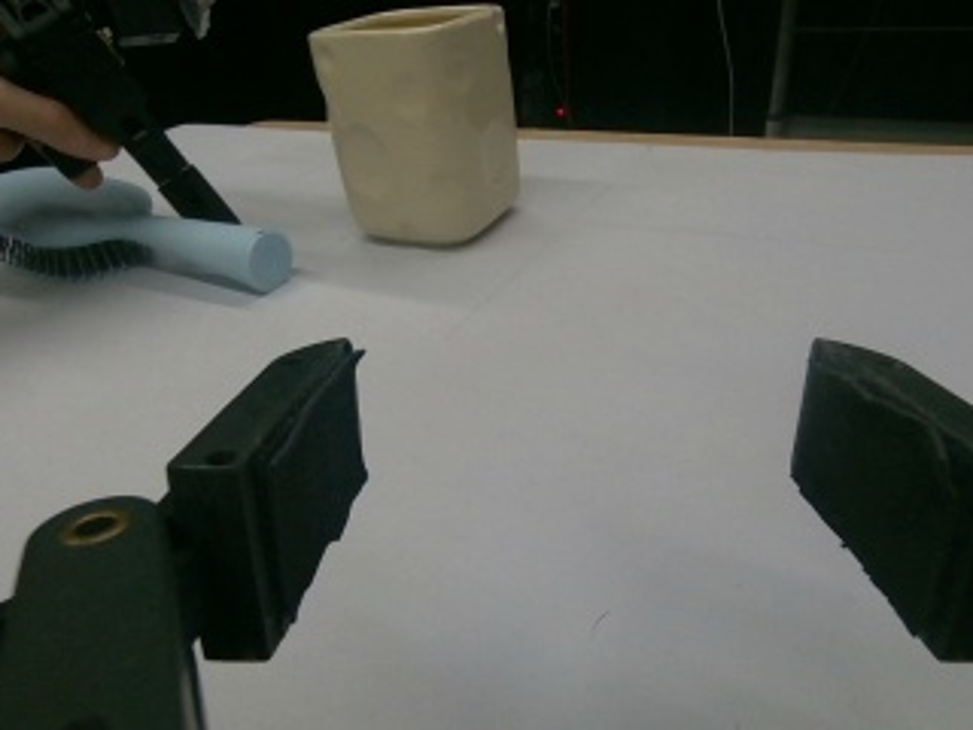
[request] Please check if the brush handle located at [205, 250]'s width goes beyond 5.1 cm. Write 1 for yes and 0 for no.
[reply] 0
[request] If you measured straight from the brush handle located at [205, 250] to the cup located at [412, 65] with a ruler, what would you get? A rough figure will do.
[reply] 14 cm.
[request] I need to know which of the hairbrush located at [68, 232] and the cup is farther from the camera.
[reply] The hairbrush.
